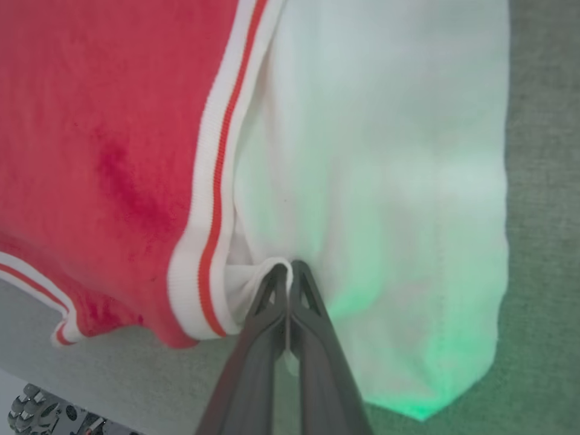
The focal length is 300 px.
(1) How far apart are the surface at [553, 241] and the surface at [116, 61] in real space, point to point?
A. 164 mm
B. 285 mm
Solution: A.
(2) Figure out whether the surface at [532, 400] or the surface at [116, 61] is nearer the camera.
A. the surface at [116, 61]
B. the surface at [532, 400]
Solution: B.
(3) between the surface at [553, 241] and the surface at [3, 65] which is further from camera
A. the surface at [553, 241]
B. the surface at [3, 65]
Solution: B.
(4) In three-dimensional space, how far apart are the surface at [3, 65] and the surface at [221, 203]?
A. 252 mm
B. 132 mm
Solution: B.
